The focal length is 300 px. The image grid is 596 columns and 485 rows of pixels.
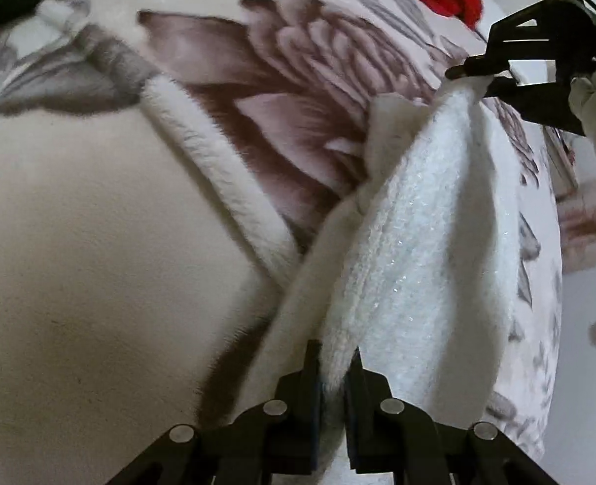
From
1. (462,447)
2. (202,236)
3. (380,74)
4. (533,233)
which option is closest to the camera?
(462,447)

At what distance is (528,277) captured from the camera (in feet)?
1.401

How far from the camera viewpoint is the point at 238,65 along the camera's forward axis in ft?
0.794

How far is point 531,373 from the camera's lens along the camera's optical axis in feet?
1.218

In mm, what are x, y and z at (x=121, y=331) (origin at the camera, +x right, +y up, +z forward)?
(-102, -48, 145)

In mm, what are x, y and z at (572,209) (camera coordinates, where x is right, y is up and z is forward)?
(1455, 220, 1108)

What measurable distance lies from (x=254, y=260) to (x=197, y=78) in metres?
0.162

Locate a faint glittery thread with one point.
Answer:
(430, 248)

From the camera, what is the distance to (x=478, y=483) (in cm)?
4.0

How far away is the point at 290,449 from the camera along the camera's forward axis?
61mm

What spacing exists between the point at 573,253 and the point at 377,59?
1.451m

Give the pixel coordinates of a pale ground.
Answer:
(95, 228)

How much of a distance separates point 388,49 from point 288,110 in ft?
0.903

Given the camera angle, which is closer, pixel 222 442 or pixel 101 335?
pixel 222 442

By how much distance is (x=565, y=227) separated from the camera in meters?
1.118

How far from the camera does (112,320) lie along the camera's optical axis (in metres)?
0.144

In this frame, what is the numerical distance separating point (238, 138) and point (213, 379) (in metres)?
0.171

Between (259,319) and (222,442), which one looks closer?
(222,442)

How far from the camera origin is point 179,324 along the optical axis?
0.535 ft
